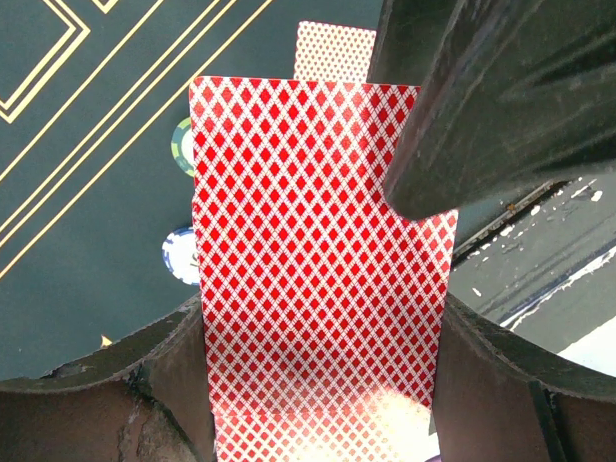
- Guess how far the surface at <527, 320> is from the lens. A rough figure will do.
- 318 millimetres.
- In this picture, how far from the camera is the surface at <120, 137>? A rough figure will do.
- 276 millimetres.
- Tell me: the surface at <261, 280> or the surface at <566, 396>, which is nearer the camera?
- The surface at <566, 396>.
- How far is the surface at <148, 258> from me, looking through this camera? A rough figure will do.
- 305 millimetres.
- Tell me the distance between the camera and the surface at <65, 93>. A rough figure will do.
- 267 millimetres.
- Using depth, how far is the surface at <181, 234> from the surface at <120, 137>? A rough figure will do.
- 70 millimetres.
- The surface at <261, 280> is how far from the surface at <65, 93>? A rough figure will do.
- 230 millimetres.
